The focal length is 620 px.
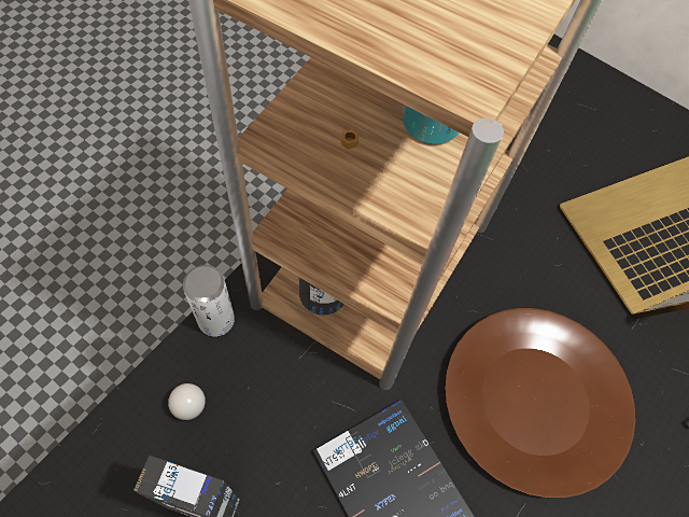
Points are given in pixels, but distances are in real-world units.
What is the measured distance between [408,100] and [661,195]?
810 millimetres

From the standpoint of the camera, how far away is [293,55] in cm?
220.1

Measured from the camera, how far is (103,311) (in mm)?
1726

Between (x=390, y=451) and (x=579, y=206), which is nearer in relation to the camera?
(x=390, y=451)

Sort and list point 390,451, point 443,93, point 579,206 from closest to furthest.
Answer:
point 443,93
point 390,451
point 579,206

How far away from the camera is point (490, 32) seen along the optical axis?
429 mm

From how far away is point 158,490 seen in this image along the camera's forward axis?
0.642 meters

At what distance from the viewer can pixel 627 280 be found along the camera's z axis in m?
0.973

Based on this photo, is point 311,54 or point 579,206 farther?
point 579,206

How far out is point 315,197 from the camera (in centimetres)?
57.9

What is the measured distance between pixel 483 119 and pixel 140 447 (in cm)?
66.1

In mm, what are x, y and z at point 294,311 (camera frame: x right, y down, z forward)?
(-74, 78, 917)

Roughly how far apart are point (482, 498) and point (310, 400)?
0.865 feet

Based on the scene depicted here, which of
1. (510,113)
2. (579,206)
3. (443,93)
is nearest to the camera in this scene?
(443,93)

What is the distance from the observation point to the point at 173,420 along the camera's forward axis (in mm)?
850

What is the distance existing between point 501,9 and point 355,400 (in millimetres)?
583

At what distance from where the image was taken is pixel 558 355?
91.8 centimetres

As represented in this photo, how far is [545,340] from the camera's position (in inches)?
36.37

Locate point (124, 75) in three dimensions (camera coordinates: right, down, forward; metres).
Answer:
(-0.747, -0.619, 2.116)

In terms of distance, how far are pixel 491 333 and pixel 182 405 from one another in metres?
0.447

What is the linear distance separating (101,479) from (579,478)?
2.058ft

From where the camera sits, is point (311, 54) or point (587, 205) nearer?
point (311, 54)

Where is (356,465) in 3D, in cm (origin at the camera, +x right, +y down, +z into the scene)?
(1.6, 27.4, 82.5)
